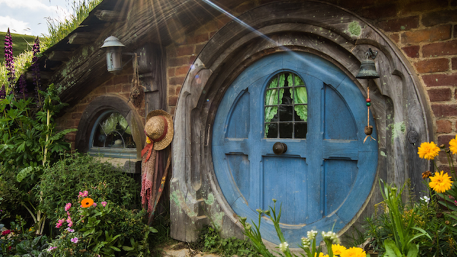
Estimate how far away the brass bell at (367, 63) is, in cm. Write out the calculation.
Edge pixels: (369, 48), (369, 79)
Real size ~ 21.8 cm
Size in pixels = 79 - 48 = 31 px
Focal length ~ 360 px
Distance from the camera = focal length * real size / size in pixels = 360 * 21.8 / 31 = 253.2 cm
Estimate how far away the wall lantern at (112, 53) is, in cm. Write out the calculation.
Edge pixels: (109, 35), (120, 71)
Real size ~ 37.8 cm
Size in pixels = sqrt((120 - 109)**2 + (71 - 35)**2) = 38 px
Distance from the camera = focal length * real size / size in pixels = 360 * 37.8 / 38 = 358.1 cm
